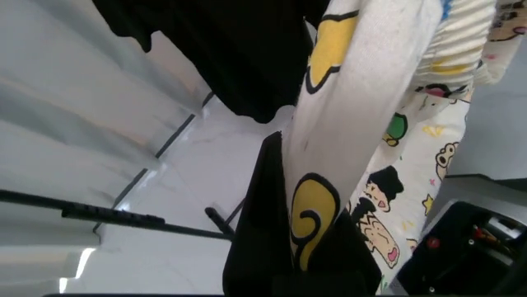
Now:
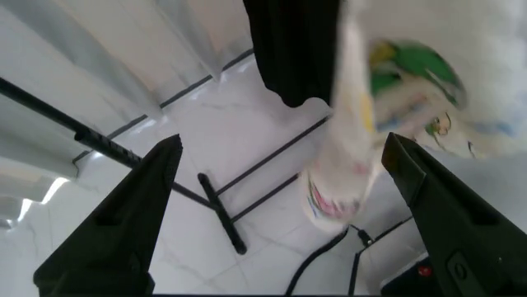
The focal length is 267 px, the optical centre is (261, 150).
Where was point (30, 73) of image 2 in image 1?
[31, 165]
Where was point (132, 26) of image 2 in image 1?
[107, 95]
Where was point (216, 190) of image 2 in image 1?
[225, 219]
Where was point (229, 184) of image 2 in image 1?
[236, 209]
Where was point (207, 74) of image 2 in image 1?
[189, 114]
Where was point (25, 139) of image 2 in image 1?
[45, 224]
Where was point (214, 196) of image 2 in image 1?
[225, 226]
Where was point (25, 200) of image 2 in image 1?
[61, 280]
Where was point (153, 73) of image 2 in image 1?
[140, 129]
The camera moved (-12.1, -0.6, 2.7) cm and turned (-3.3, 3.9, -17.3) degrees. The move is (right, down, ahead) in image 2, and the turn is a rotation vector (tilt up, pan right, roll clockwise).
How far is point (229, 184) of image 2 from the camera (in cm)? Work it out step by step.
Same point in image 1: (236, 209)
Lens distortion: small
Without the rotation = (236, 209) rotated by (3.3, -3.9, 17.3) degrees = (204, 181)
Parallax in x = 204 - 229 = -25 px
Pixels from centre = 204 - 261 = -57 px
Depth = (focal length * move right - pixels from centre * move ahead) / parallax = (267 * (-12.1) - (-57) * 2.7) / (-25) = (-3230.7 - (-153.9)) / (-25) = -3076.8 / (-25) = 123.1 cm
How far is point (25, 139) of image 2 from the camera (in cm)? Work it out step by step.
Same point in image 1: (45, 224)
Lens distortion: small
Without the rotation = (45, 224) rotated by (3.3, -3.9, 17.3) degrees = (4, 138)
Parallax in x = 4 - 25 = -21 px
Pixels from centre = 4 - 261 = -257 px
Depth = (focal length * move right - pixels from centre * move ahead) / parallax = (267 * (-12.1) - (-257) * 2.7) / (-21) = (-3230.7 - (-693.9)) / (-21) = -2536.8 / (-21) = 120.8 cm
